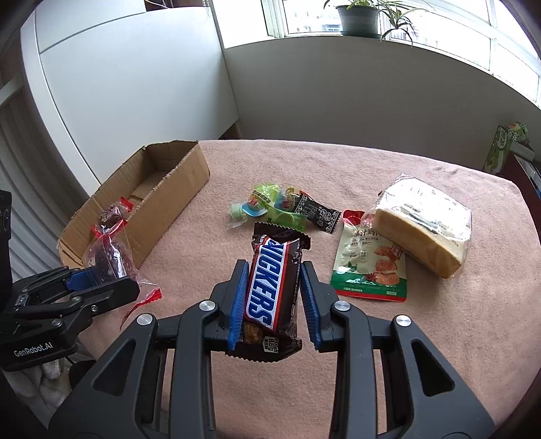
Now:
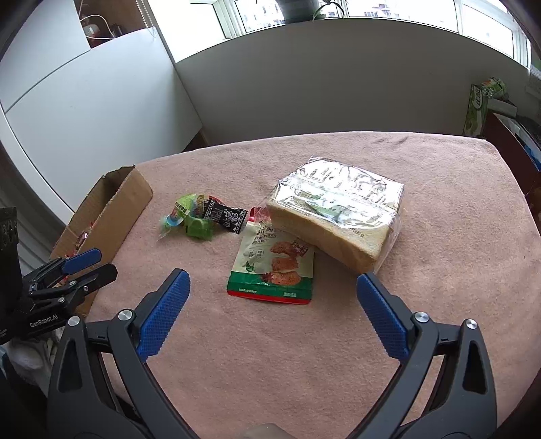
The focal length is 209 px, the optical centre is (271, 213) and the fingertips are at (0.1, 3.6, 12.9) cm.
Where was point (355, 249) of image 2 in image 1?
[450, 256]
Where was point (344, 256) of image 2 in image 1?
[434, 262]
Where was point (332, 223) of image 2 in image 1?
[434, 234]
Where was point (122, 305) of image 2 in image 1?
[176, 301]
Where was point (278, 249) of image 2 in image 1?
[380, 252]
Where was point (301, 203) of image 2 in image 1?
[408, 214]
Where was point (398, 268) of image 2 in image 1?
[460, 276]
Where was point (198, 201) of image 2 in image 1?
[288, 194]
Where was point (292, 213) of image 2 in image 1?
[404, 221]
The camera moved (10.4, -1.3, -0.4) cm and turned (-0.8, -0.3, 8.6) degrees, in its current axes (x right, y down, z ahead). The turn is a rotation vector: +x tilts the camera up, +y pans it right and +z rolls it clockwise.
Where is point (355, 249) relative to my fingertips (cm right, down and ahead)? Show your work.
In image 1: (450, 256)
Lens distortion: too large to triangulate
Depth ≈ 13.4 cm
Right of the camera ≈ 5.8 cm
Down from the camera ≈ 2.5 cm
From the fingertips = (right, down, depth) − fingertips = (5.8, 2.5, 13.4) − (0.1, 3.6, 12.9) = (5.7, -1.1, 0.5) cm
Would the fingertips close on that exact spot? no
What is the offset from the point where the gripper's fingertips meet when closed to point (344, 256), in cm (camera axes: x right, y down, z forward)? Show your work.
In image 1: (434, 262)
Lens distortion: too large to triangulate
Depth ≈ 14.7 cm
Right of the camera ≈ 5.4 cm
Down from the camera ≈ 3.2 cm
From the fingertips = (right, down, depth) − fingertips = (5.4, 3.2, 14.7) − (0.1, 3.6, 12.9) = (5.3, -0.4, 1.8) cm
Would the fingertips close on that exact spot? no
